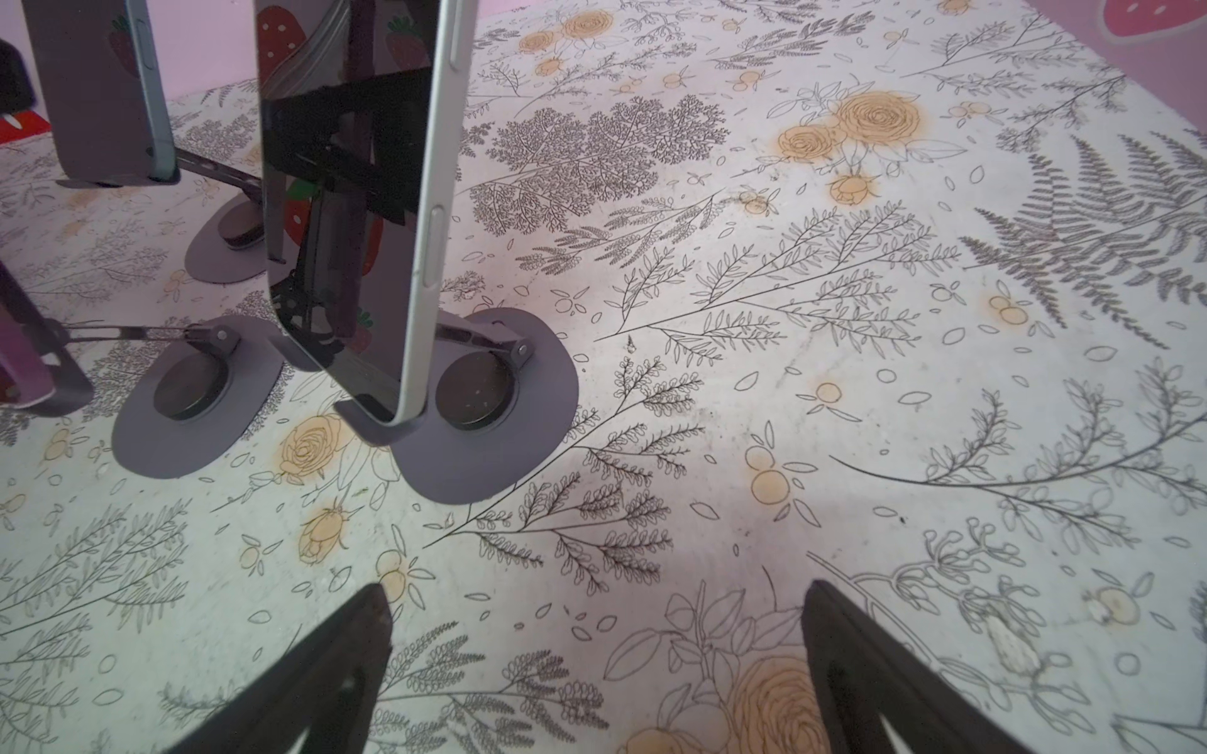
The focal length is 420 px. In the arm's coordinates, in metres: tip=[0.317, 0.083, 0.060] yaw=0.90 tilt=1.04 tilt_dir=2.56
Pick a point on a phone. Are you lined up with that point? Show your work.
Phone: pixel (132, 114)
Going straight down, the gripper lands at: (617, 620)
Gap right in the picture ≈ -0.199 m
Gap up in the picture ≈ 0.184 m
Picture right, in the arm's axes = (cos(yaw), sin(yaw)) = (cos(0.90), sin(0.90)) = (0.622, 0.783)
Picture up, in the arm's axes = (-sin(yaw), cos(yaw)) = (-0.783, 0.622)
Move = gap right × picture right + gap up × picture up = -0.199 × (0.622, 0.783) + 0.184 × (-0.783, 0.622) = (-0.268, -0.041) m
Goal = tip + move = (0.317, 0.083) + (-0.268, -0.041) = (0.049, 0.042) m
Distance to move = √((-0.268)² + (-0.041)²) = 0.271 m
Lined up (within 0.02 m)? 0.271 ≥ 0.02, so no
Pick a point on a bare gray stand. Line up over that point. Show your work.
Bare gray stand: pixel (454, 464)
Going straight down, the gripper lands at: (617, 620)
Gap right in the picture ≈ -0.063 m
Gap up in the picture ≈ 0.052 m
Picture right, in the arm's axes = (cos(yaw), sin(yaw)) = (cos(0.90), sin(0.90)) = (0.622, 0.783)
Picture up, in the arm's axes = (-sin(yaw), cos(yaw)) = (-0.783, 0.622)
Move = gap right × picture right + gap up × picture up = -0.063 × (0.622, 0.783) + 0.052 × (-0.783, 0.622) = (-0.080, -0.017) m
Goal = tip + move = (0.317, 0.083) + (-0.080, -0.017) = (0.237, 0.066) m
Distance to move = √((-0.080)² + (-0.017)²) = 0.082 m
Lined up to begin with (within 0.02 m)? 0.082 ≥ 0.02, so no
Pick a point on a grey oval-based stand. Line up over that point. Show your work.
Grey oval-based stand: pixel (161, 448)
Going straight down, the gripper lands at: (617, 620)
Gap right in the picture ≈ -0.211 m
Gap up in the picture ≈ 0.069 m
Picture right, in the arm's axes = (cos(yaw), sin(yaw)) = (cos(0.90), sin(0.90)) = (0.622, 0.783)
Picture up, in the arm's axes = (-sin(yaw), cos(yaw)) = (-0.783, 0.622)
Move = gap right × picture right + gap up × picture up = -0.211 × (0.622, 0.783) + 0.069 × (-0.783, 0.622) = (-0.185, -0.122) m
Goal = tip + move = (0.317, 0.083) + (-0.185, -0.122) = (0.132, -0.039) m
Distance to move = √((-0.185)² + (-0.122)²) = 0.222 m
Lined up to begin with (within 0.02 m)? 0.222 ≥ 0.02, so no
